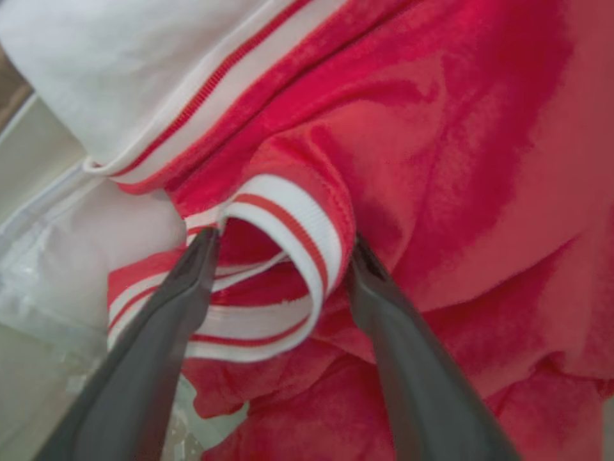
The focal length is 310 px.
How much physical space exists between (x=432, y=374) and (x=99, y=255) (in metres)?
0.125

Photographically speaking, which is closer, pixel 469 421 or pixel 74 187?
pixel 469 421

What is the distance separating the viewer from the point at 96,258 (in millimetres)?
118

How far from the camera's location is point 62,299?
0.366ft

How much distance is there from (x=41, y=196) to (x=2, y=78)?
40 millimetres

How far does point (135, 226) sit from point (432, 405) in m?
0.115

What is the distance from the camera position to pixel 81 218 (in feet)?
0.367

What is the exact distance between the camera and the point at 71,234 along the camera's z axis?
0.111 m

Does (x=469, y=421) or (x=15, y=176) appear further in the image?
(x=15, y=176)

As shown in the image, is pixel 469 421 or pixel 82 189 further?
pixel 82 189

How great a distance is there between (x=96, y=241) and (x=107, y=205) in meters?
0.016

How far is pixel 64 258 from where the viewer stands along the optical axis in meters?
0.110

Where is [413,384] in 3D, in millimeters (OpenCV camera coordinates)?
(22, 33, 67)

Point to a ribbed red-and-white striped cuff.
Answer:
[302,217]

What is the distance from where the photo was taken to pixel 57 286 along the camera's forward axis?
0.109 meters

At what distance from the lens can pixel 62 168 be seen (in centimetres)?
10.4

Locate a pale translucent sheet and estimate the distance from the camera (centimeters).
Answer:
[34,274], 10.3 centimeters

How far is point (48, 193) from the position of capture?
0.102 m

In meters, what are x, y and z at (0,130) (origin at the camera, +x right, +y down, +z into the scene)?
(-0.095, -0.032, 0.085)
